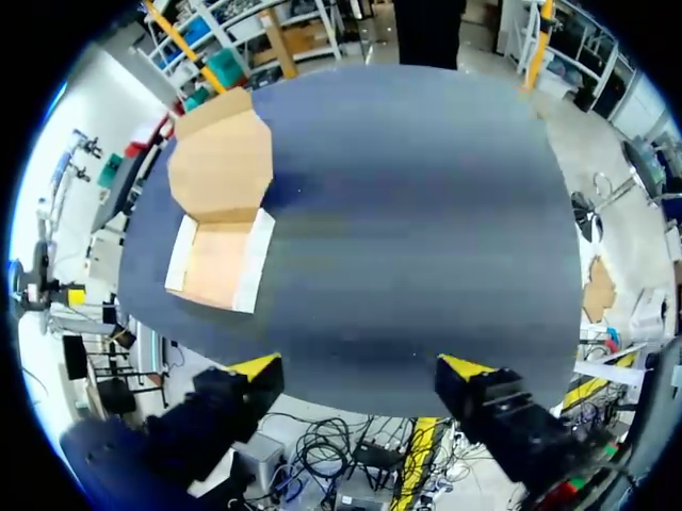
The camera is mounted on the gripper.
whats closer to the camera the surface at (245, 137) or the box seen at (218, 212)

The surface at (245, 137) is nearer the lens.

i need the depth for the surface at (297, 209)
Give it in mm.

Around 314mm.

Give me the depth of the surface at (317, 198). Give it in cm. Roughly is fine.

That's 31cm.

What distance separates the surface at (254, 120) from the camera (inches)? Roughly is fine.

The depth is 8in.

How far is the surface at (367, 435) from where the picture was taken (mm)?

It's 797mm away.

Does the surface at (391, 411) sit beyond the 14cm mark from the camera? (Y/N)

Y

